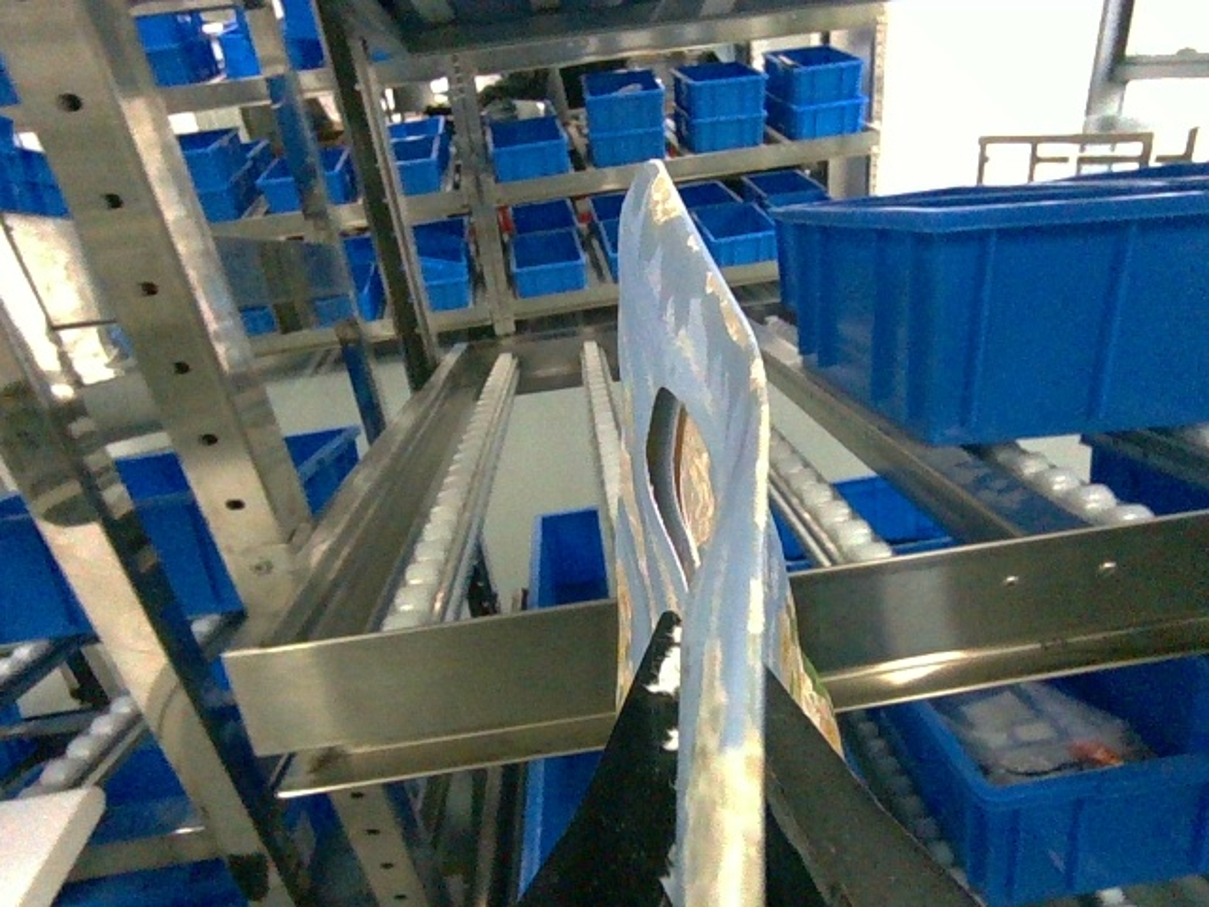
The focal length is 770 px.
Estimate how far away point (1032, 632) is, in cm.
46.3
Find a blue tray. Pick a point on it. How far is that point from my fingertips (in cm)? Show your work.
Where the fingertips would meet: at (691, 642), depth ≈ 10.0 cm
Blue tray: at (1009, 320), depth ≈ 55.4 cm
Ahead = object depth − fingertip depth = 55.4 − 10.0 = 45.4 cm
Right of the fingertips ≈ 27.2 cm
Down from the fingertips ≈ -13.2 cm
Straight-line distance = √(ahead² + right² + down²) = √(45.4² + 27.2² + (-13.2)²) = 54.5 cm
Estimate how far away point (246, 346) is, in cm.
51.1
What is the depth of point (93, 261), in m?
0.438
